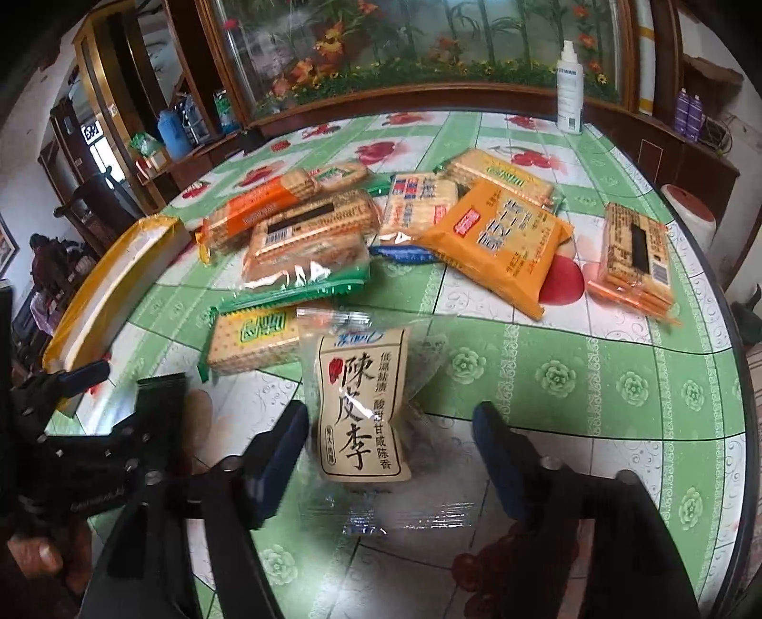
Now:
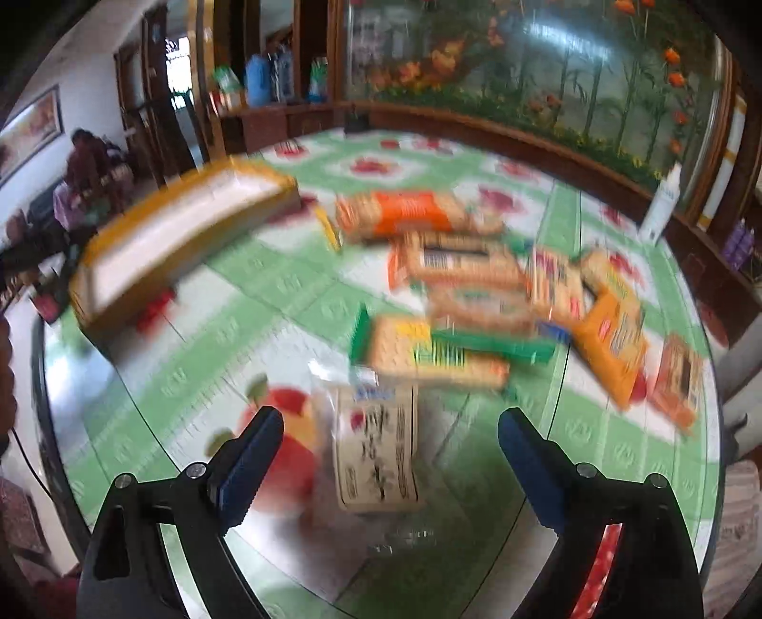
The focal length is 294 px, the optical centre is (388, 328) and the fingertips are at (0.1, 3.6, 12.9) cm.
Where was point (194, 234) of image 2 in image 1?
[106, 300]
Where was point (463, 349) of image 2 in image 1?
[280, 310]
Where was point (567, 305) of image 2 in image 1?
[430, 218]
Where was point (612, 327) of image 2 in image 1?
[485, 217]
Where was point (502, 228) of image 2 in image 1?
[366, 176]
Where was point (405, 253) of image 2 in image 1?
[252, 241]
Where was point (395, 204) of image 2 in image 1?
[241, 202]
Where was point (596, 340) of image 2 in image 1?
[451, 237]
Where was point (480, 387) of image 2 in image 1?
[307, 345]
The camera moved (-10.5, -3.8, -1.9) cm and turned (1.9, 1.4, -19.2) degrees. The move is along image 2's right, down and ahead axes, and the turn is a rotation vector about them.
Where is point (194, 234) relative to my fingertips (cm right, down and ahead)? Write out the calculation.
In image 1: (106, 300)
Lens distortion: too large to triangulate
Depth by eye ≈ 22.5 cm
Right of the camera ≈ -18.6 cm
Down from the camera ≈ -8.9 cm
Offset = (right, down, depth) - fingertips = (-18.6, -8.9, 22.5) - (0.1, 3.6, 12.9) = (-18.7, -12.5, 9.6) cm
Is that point where the fingertips would close? no
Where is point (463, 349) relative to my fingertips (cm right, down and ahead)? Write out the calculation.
In image 1: (280, 310)
Lens distortion: small
Without the rotation = (280, 310) rotated by (-1.9, -1.4, 19.2) degrees = (283, 284)
Shift in x = 283 - 463 = -180 px
Pixels from centre = 283 - 388 = -105 px
Depth = (focal length * move right - pixels from centre * move ahead) / shift = (294 * (-10.5) - (-105) * (-1.9)) / (-180) = (-3087 - 199.5) / (-180) = -3286.5 / (-180) = 18.3 cm
Right of the camera ≈ 4.8 cm
Down from the camera ≈ 1.4 cm
Offset = (right, down, depth) - fingertips = (4.8, 1.4, 18.3) - (0.1, 3.6, 12.9) = (4.7, -2.2, 5.4) cm
Is that point where the fingertips would close? no
